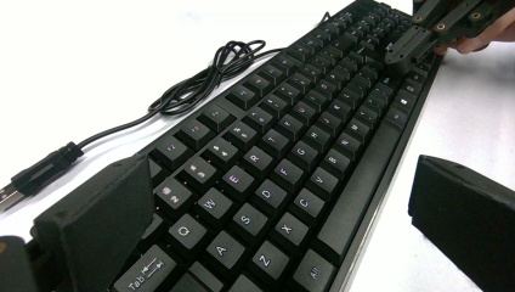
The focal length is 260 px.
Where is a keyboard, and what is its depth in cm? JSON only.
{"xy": [273, 164], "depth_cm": 16.0}
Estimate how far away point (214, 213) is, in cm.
13.1
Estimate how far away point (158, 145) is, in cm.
14.9
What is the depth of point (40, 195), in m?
0.14
